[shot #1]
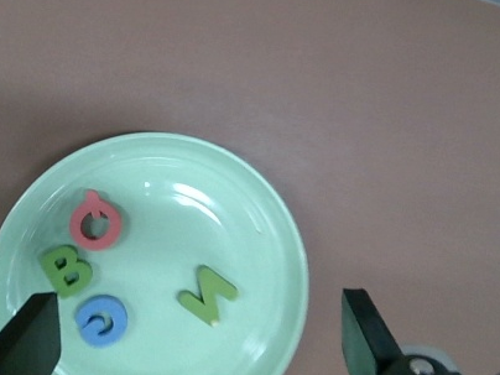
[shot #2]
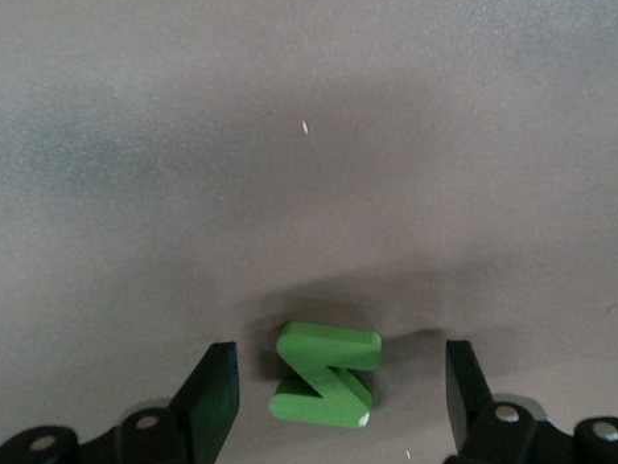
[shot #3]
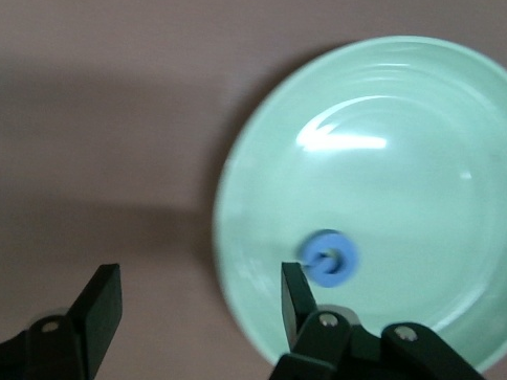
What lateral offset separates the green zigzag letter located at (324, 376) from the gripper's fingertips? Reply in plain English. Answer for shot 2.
That's 0.005 m to the left.

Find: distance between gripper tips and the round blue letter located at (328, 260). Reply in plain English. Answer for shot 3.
roughly 0.094 m

